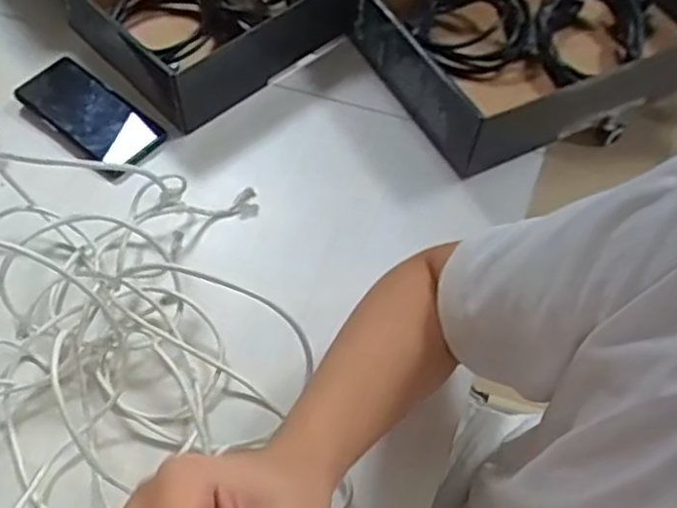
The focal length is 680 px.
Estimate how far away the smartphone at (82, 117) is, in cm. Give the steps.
Edges: (36, 74), (146, 157)
Physical span across the view ≈ 14.6 cm
Span in pixels = √((146 − 36)² + (157 − 74)²) = 138 px
Depth = focal length × physical span / span in pixels = 680 × 14.6 / 138 = 71.9 cm
